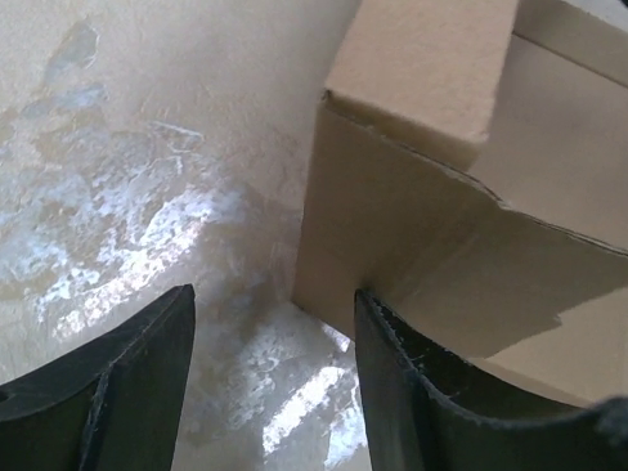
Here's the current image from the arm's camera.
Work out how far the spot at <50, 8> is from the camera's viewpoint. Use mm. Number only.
197
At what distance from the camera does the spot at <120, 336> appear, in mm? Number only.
103
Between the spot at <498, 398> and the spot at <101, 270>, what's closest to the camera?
spot at <498, 398>
